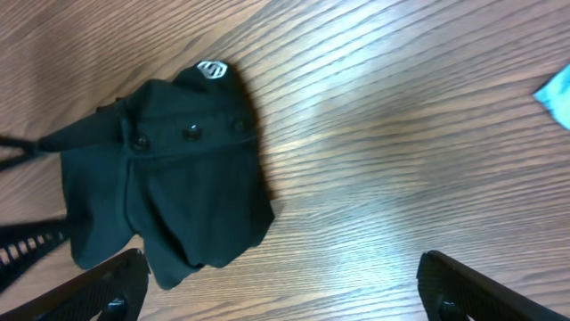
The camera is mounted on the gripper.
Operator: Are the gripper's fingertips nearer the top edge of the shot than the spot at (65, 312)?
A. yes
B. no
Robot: A
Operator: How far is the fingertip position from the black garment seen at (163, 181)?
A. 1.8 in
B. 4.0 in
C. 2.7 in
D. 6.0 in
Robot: D
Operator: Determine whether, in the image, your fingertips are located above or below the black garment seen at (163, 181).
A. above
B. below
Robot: B
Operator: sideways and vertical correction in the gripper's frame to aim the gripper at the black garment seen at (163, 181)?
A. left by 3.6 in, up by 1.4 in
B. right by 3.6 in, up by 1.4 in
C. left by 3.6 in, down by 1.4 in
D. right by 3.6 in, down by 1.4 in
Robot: C
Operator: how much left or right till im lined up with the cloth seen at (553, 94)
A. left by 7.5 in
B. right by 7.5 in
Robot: B
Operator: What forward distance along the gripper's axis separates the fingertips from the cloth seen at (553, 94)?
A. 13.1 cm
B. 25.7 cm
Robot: A
